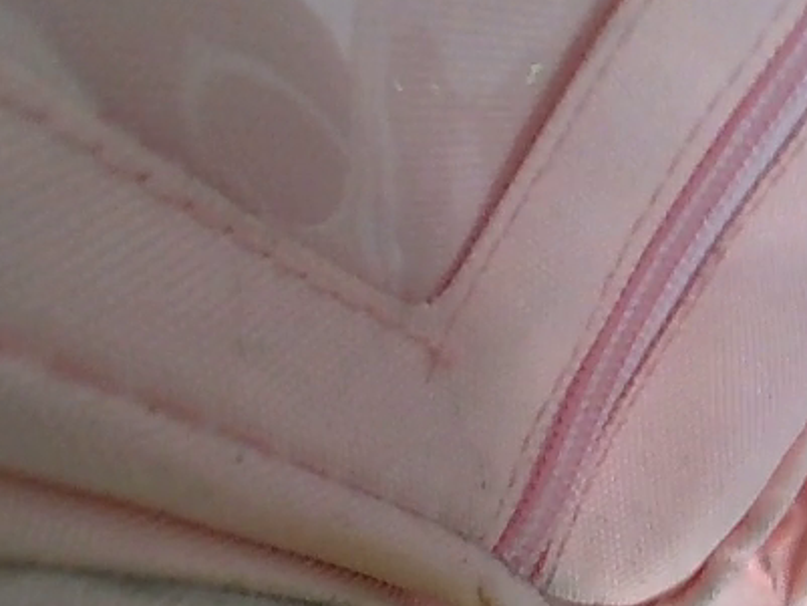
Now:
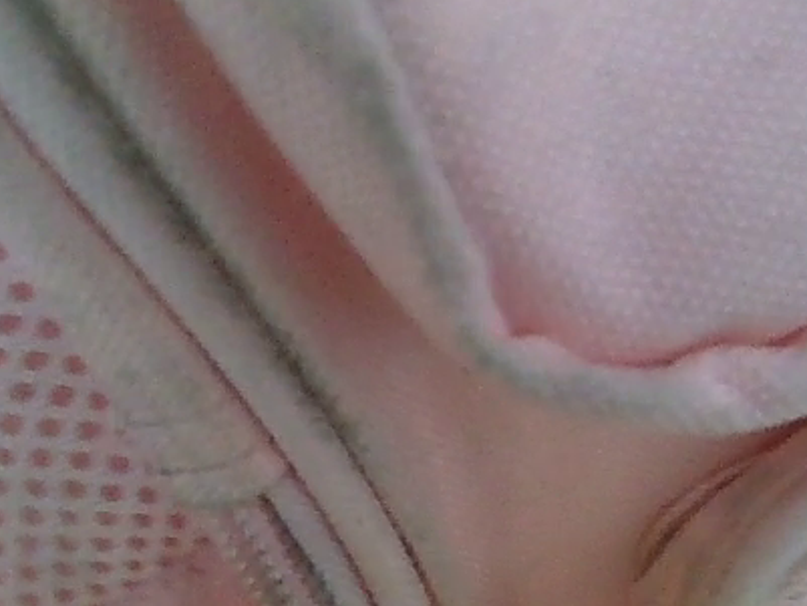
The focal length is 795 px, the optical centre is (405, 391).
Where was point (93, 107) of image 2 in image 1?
out of view
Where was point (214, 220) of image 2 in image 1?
out of view
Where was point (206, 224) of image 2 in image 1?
out of view
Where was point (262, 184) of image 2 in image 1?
out of view
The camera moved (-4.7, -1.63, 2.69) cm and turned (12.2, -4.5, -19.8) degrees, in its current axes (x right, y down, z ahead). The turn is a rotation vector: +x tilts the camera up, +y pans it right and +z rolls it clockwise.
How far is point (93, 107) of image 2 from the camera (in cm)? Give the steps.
Same point in image 1: out of view, so can't triangulate
Depth by eye ≈ 7.1 cm
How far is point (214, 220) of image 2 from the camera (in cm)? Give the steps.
Same point in image 1: out of view, so can't triangulate
Depth by eye ≈ 7.5 cm
